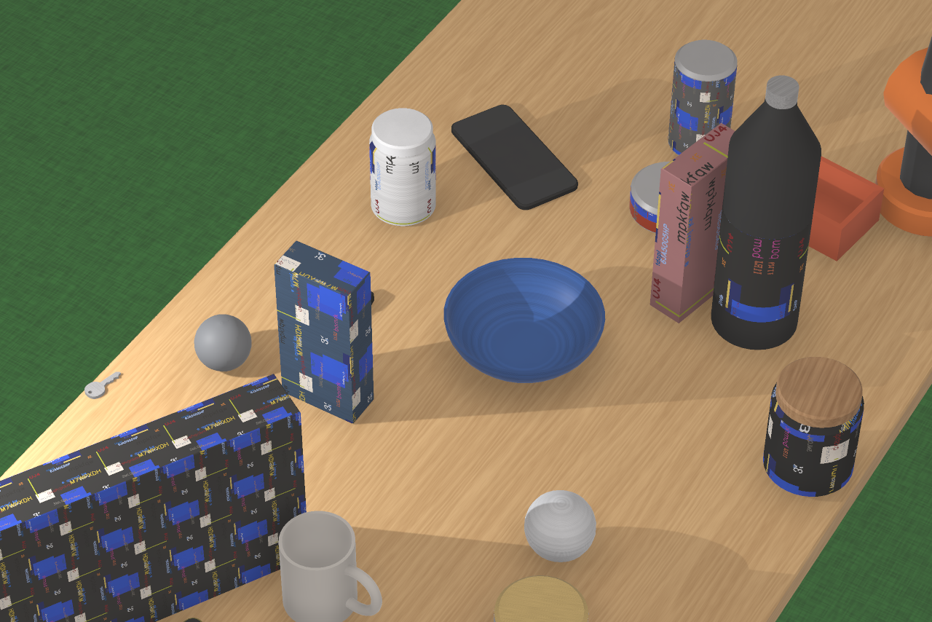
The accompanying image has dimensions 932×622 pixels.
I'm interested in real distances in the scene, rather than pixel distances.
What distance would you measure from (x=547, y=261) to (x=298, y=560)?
0.44 metres

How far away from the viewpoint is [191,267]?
3.81 metres

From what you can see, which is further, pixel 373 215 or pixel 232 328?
pixel 373 215

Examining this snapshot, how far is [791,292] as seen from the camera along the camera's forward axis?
257.0 cm

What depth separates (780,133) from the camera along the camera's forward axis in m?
2.44

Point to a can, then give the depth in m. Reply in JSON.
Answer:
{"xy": [700, 92], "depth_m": 2.734}

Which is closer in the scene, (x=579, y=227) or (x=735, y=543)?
(x=735, y=543)

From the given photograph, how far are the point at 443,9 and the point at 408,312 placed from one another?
165.5 cm

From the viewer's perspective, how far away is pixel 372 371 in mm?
2533

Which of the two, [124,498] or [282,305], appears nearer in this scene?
[124,498]

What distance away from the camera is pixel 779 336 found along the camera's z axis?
260.9 centimetres

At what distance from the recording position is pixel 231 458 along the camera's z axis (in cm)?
227.4

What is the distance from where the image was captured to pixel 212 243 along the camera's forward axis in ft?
12.62

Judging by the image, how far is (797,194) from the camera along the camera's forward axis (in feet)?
8.10

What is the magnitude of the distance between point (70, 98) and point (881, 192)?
68.02 inches

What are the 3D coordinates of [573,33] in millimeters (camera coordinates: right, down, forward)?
(122, -315, 2958)

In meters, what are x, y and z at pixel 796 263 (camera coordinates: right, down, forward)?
(0.322, -0.047, 2.542)

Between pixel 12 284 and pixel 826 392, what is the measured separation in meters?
1.69
